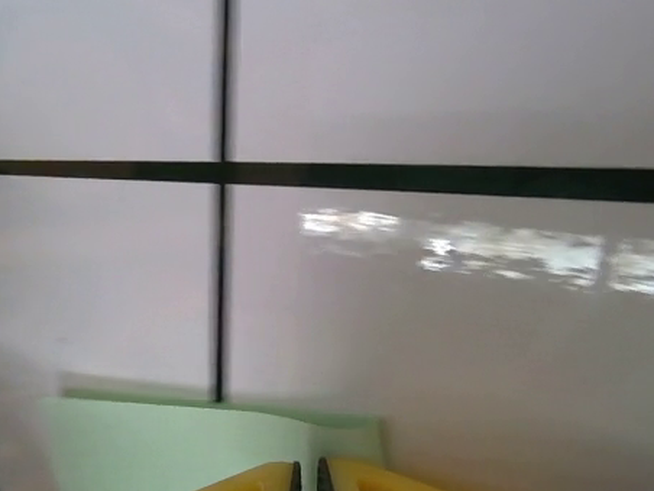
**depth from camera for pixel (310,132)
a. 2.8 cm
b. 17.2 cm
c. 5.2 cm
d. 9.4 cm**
d.

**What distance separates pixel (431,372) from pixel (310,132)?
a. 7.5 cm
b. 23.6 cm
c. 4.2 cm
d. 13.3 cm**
c.

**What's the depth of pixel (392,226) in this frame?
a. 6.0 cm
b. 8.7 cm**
b.

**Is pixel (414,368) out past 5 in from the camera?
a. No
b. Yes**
a.

